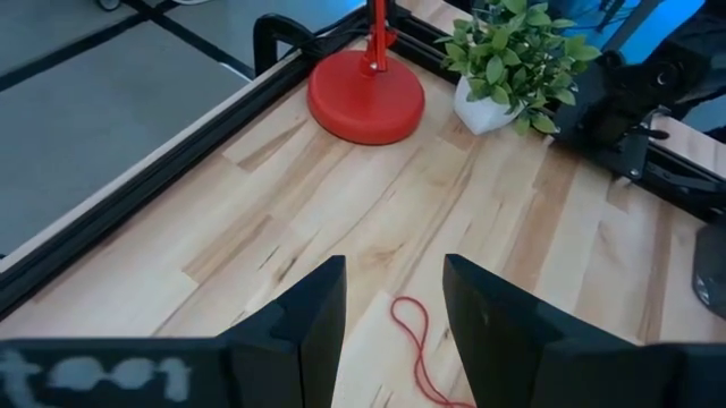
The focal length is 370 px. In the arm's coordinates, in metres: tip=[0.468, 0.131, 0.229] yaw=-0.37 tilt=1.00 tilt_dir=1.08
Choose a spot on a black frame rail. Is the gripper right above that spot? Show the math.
Black frame rail: at (39, 268)
Spot straight below the gripper: (323, 400)
Offset right in the image ≈ -0.236 m
Offset up in the image ≈ 0.084 m
Image right, in the arm's axes = (cos(yaw), sin(yaw)) = (cos(-0.37), sin(-0.37)) = (0.932, -0.362)
Image up, in the arm's axes = (-sin(yaw), cos(yaw)) = (0.362, 0.932)
Move = offset right × image right + offset up × image up = -0.236 × (0.932, -0.362) + 0.084 × (0.362, 0.932) = (-0.190, 0.164) m
Target = tip + move = (0.468, 0.131) + (-0.190, 0.164) = (0.278, 0.295) m
Length of the move = √((-0.190)² + 0.164²) = 0.251 m
Lined up (within 0.02 m)? 0.251 ≥ 0.02, so no
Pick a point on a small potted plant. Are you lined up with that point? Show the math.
Small potted plant: at (511, 54)
Spot straight below the gripper: (323, 400)
Offset right in the image ≈ 0.152 m
Offset up in the image ≈ 0.292 m
Image right, in the arm's axes = (cos(yaw), sin(yaw)) = (cos(-0.37), sin(-0.37)) = (0.932, -0.362)
Image up, in the arm's axes = (-sin(yaw), cos(yaw)) = (0.362, 0.932)
Move = offset right × image right + offset up × image up = 0.152 × (0.932, -0.362) + 0.292 × (0.362, 0.932) = (0.247, 0.217) m
Target = tip + move = (0.468, 0.131) + (0.247, 0.217) = (0.715, 0.348) m
Length of the move = √(0.247² + 0.217²) = 0.329 m
Lined up (within 0.02 m)? 0.329 ≥ 0.02, so no
